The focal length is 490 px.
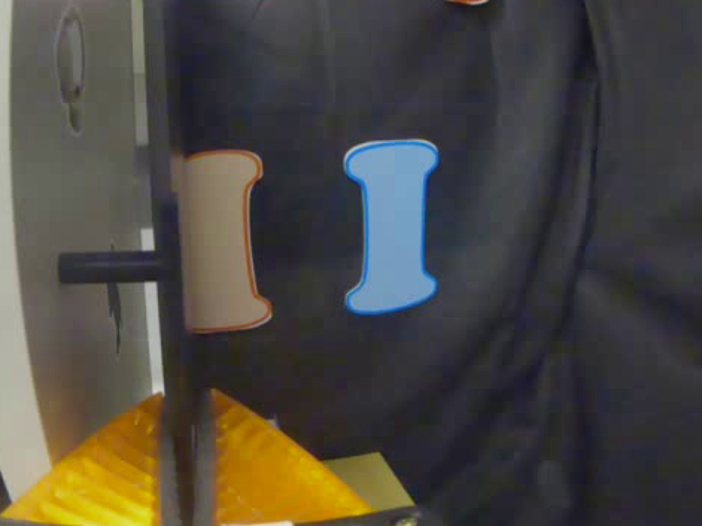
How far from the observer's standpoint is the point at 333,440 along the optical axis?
865 mm

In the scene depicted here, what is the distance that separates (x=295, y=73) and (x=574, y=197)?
20.61 inches

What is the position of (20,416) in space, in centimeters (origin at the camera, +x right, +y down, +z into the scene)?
(-6.8, 4.2, 8.3)

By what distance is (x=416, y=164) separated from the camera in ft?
2.364

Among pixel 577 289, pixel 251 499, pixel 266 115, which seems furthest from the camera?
pixel 577 289

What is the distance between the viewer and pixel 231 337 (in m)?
0.740

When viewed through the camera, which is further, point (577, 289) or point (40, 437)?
point (577, 289)

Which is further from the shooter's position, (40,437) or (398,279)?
(398,279)

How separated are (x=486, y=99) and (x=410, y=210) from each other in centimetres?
24.0

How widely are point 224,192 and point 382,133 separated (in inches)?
10.19

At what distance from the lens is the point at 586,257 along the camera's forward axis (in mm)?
794

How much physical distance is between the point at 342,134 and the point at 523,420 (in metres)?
0.759

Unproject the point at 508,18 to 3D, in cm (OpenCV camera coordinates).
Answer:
(30.4, -43.2, 68.5)

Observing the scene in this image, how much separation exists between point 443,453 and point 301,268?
0.577m

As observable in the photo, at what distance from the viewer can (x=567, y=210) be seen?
0.772 meters

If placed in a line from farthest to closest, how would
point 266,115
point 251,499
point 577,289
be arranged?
point 577,289 → point 266,115 → point 251,499

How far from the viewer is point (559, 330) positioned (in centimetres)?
84.9

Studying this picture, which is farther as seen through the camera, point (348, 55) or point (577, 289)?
point (577, 289)

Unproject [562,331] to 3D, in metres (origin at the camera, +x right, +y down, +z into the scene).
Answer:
(0.415, 0.155, 0.849)

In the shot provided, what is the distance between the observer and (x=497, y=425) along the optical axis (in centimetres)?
94.2

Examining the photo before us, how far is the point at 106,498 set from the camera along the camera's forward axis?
76 millimetres

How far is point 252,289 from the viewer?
0.717 meters

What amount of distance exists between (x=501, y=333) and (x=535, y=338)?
8.0 cm
